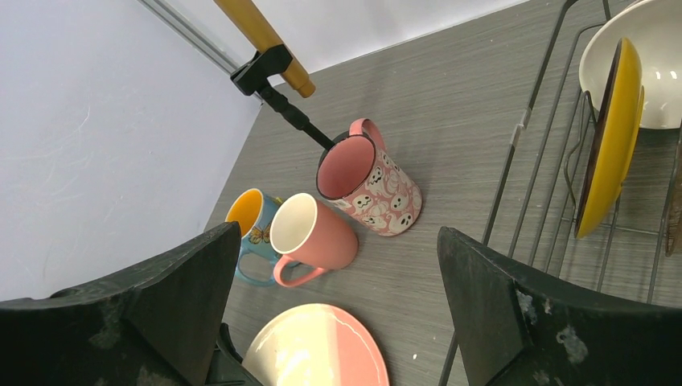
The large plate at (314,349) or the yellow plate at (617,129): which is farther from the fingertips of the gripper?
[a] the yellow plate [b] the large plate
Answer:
b
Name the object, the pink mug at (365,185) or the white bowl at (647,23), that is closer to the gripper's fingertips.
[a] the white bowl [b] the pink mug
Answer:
b
